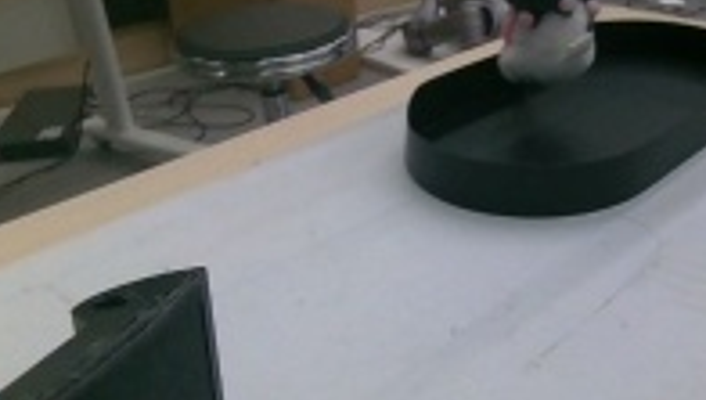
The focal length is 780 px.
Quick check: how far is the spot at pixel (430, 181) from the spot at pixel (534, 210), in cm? around 6.1cm
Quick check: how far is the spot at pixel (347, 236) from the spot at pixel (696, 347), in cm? around 18.1cm
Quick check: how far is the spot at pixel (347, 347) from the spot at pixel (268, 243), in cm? around 9.8cm
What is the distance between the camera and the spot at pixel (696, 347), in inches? around 11.4in
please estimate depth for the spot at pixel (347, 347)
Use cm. around 31.9cm
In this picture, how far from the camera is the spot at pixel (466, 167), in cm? around 39.9cm
